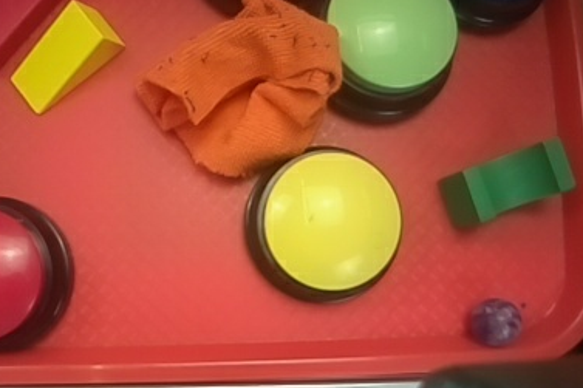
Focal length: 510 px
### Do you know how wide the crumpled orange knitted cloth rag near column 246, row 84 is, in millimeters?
97 mm

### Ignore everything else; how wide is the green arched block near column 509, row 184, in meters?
0.03 m

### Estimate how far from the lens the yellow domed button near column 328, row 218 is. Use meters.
0.26 m

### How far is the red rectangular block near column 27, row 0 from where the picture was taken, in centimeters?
28 cm

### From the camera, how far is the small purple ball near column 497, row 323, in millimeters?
272 mm

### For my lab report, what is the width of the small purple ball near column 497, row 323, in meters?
0.03 m

